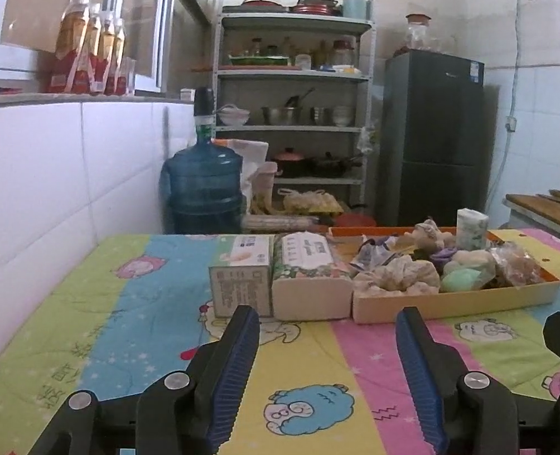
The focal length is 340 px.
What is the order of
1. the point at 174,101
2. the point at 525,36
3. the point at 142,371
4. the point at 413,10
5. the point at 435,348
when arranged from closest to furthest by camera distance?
the point at 435,348 < the point at 142,371 < the point at 174,101 < the point at 525,36 < the point at 413,10

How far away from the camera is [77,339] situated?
1.061ft

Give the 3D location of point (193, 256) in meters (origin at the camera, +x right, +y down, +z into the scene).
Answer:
(-0.139, 0.046, 0.540)

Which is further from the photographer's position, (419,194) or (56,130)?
(419,194)

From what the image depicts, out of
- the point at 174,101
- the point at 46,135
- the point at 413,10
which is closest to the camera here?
the point at 46,135

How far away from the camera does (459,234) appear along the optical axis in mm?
516

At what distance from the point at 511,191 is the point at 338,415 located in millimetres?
2251

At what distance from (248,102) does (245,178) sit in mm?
1017

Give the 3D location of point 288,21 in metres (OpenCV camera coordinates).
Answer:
(0.010, -1.337, 1.960)

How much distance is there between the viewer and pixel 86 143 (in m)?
0.566

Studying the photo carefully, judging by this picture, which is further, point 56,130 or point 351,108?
point 351,108

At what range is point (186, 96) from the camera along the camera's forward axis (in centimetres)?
152.7

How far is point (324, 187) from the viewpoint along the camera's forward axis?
93.04 inches

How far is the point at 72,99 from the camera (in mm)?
492

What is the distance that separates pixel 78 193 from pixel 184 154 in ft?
2.030

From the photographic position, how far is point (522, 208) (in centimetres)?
115.7

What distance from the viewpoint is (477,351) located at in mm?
297

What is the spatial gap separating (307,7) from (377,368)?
7.419 ft

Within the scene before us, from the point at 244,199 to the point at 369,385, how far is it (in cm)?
131.6

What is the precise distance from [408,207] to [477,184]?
0.581 meters

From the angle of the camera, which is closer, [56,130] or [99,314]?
[99,314]

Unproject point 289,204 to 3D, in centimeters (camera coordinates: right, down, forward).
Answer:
(4.4, -11.3, 169.0)

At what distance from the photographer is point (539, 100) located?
1.532 meters
